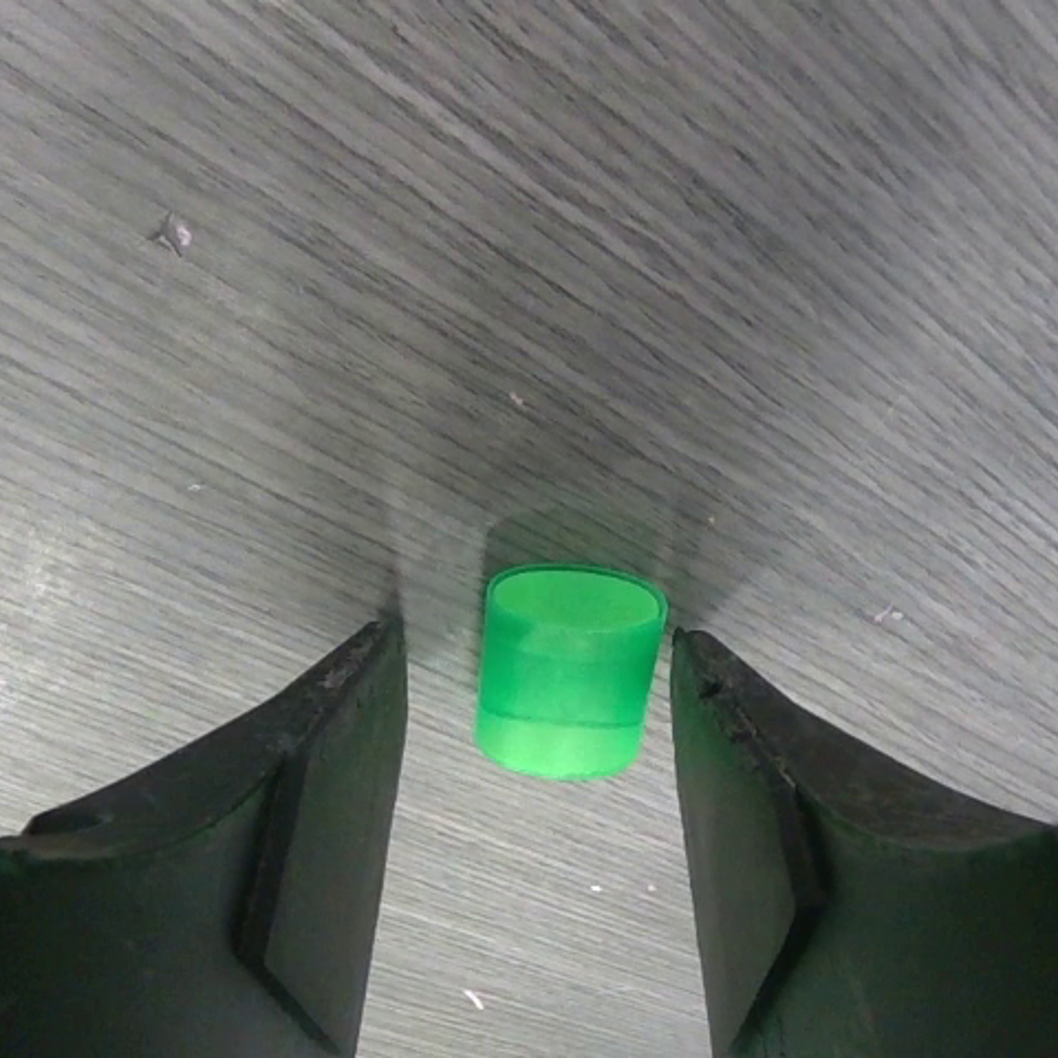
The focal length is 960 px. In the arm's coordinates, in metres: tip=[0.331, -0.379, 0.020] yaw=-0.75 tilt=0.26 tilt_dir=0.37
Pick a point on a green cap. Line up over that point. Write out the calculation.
Green cap: at (571, 616)
Where the gripper would land: (532, 648)
Gap right in the picture ≈ 0.005 m
Gap up in the picture ≈ 0.013 m
Picture right, in the arm's axes = (cos(yaw), sin(yaw)) = (cos(-0.75), sin(-0.75)) = (0.732, -0.682)
Picture up, in the arm's axes = (-sin(yaw), cos(yaw)) = (0.682, 0.732)
Move = gap right × picture right + gap up × picture up = 0.005 × (0.732, -0.682) + 0.013 × (0.682, 0.732) = (0.013, 0.006) m
Target = tip + move = (0.331, -0.379) + (0.013, 0.006) = (0.344, -0.373) m
Distance to move = √(0.013² + 0.006²) = 0.014 m
Lined up before moving (within 0.02 m)? 0.014 < 0.02, so yes
